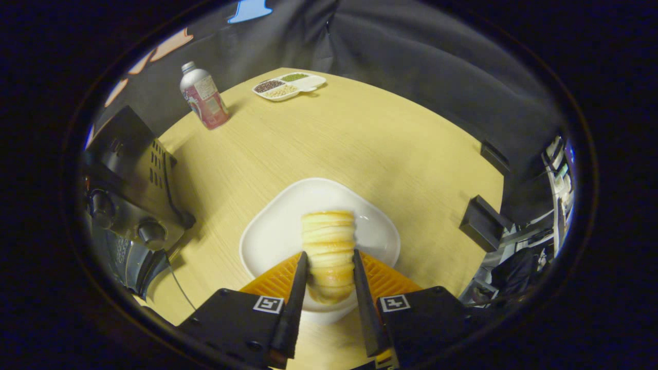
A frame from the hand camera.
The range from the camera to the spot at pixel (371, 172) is 21.3 centimeters.
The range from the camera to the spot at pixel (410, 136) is 25.2 centimeters.
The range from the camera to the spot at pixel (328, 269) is 12.3 centimeters.
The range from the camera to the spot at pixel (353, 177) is 20.9 centimeters.
